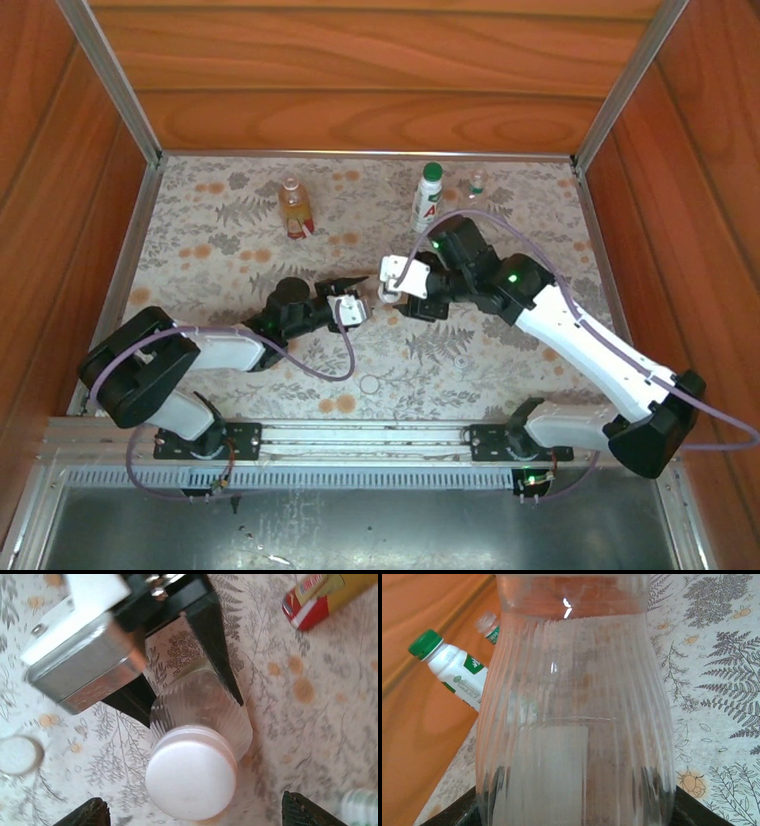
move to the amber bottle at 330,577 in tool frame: Right: 16.9 cm; up: 7.0 cm; forward: 30.3 cm
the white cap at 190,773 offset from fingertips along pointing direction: 2.1 cm
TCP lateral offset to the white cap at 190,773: Left: 0.2 cm
